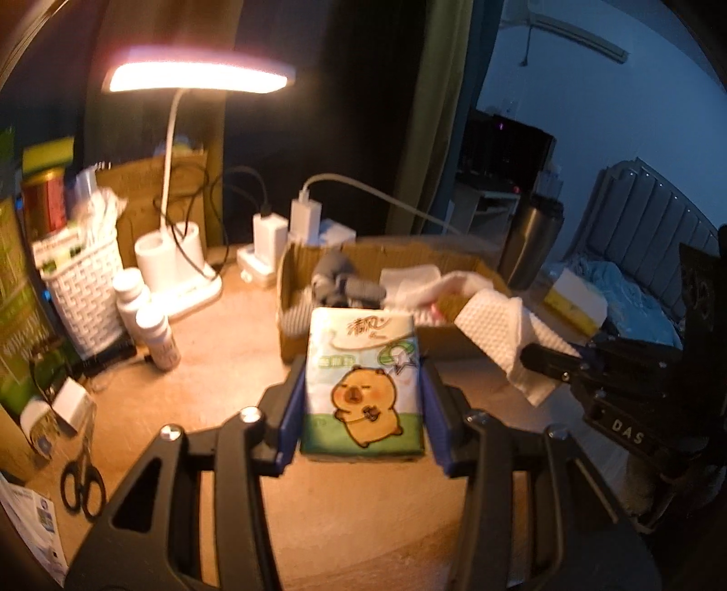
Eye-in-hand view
Q1. A helper must lay a rope straight from the camera to one object. Which requires the longest rope, the desk lamp or the tissue pack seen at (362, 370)?
A1. the desk lamp

Q2. If you swept your gaze across the photo from one side edge to the other, which edge, right or left, should you start from to reach the desk lamp as early as possible?
A2. left

Q3. From the camera's view, is it untrue that the desk lamp is not to the right of the tissue pack?
A3. no

